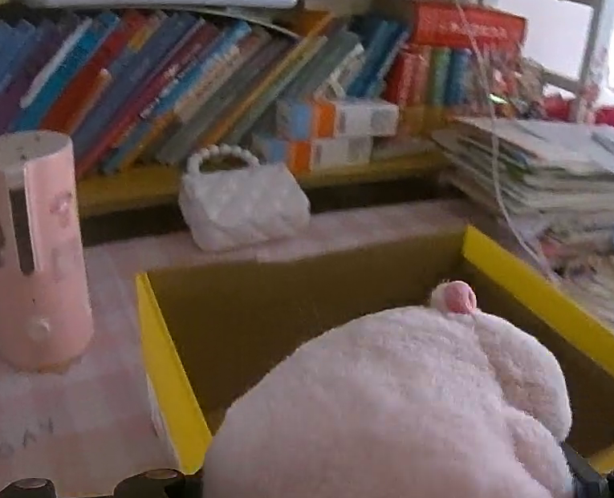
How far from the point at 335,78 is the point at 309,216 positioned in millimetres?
190

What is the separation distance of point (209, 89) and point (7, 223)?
372 mm

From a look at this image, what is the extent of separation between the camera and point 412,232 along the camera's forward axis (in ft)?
2.289

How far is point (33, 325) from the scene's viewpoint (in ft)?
1.337

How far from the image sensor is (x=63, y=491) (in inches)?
12.94

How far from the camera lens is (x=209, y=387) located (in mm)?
397

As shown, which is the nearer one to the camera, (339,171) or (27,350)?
(27,350)

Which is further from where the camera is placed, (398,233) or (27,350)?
(398,233)

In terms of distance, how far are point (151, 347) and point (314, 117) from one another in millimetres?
445

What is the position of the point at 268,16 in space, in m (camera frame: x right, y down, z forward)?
(-0.053, -0.280, 0.687)

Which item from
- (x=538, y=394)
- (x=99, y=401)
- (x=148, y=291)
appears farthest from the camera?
(x=99, y=401)

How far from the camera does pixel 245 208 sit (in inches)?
23.77

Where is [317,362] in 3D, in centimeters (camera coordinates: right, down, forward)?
(0.2, 2.0, 10.5)

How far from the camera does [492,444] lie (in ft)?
0.303

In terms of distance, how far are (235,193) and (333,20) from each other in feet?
0.932

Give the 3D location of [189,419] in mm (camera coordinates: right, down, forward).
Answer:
(-54, 74, 257)

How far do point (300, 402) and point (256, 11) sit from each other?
65.8 centimetres

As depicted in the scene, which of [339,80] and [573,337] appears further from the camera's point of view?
[339,80]

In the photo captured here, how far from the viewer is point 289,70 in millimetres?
717

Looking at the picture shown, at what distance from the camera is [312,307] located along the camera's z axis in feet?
1.291

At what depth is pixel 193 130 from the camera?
706 millimetres

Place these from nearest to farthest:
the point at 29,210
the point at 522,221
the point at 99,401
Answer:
the point at 29,210 < the point at 99,401 < the point at 522,221

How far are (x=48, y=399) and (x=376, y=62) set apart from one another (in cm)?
58.5
